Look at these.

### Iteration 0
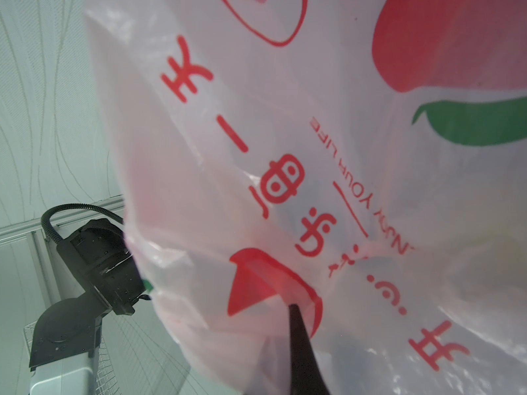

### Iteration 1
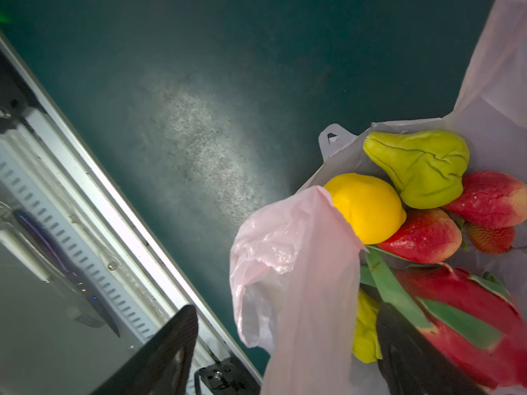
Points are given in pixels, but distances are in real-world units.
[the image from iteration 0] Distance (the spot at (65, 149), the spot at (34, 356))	408 mm
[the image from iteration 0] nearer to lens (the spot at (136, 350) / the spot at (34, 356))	the spot at (34, 356)
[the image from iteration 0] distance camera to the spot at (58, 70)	418 mm
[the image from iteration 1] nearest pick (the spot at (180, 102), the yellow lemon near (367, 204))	the yellow lemon near (367, 204)
